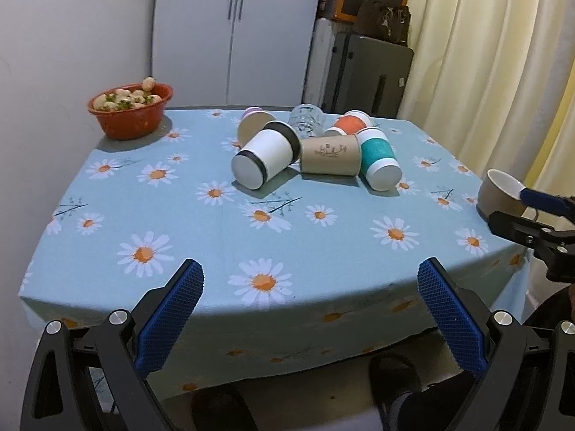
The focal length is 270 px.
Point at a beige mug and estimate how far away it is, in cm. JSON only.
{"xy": [501, 192], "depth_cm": 36.0}
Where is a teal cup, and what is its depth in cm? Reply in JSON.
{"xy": [379, 159], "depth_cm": 39.9}
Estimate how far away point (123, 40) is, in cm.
88.8
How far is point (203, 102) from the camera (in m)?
1.608
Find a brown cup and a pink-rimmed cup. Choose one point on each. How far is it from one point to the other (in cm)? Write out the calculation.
Brown cup: at (331, 155), depth ≈ 39.7 cm
Pink-rimmed cup: at (252, 122), depth ≈ 42.2 cm
Offset across the image ≈ 13.7 cm
Depth offset = 42.2 − 39.7 = 2.5 cm
Straight-line distance = √(offset across the image² + depth offset²) = √(13.7² + 2.5²) = 13.9 cm
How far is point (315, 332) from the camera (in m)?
0.284
